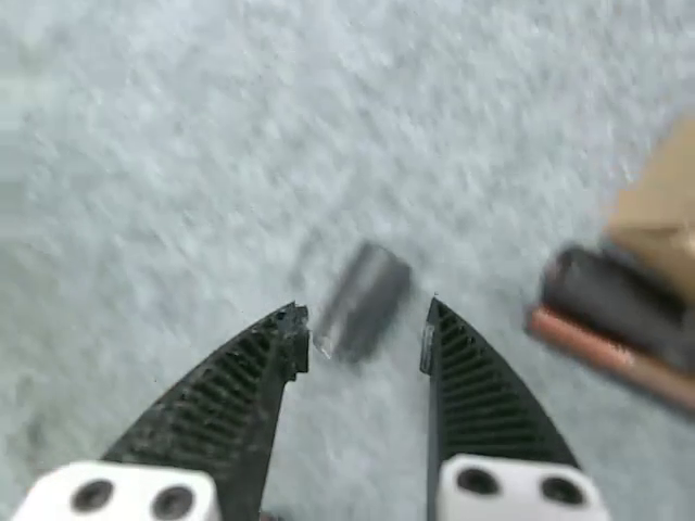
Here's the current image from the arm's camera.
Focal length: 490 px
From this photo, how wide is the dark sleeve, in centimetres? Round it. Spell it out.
Two centimetres.
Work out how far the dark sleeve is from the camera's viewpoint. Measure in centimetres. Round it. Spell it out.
Fourteen centimetres.
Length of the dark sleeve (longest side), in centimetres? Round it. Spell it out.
Four centimetres.
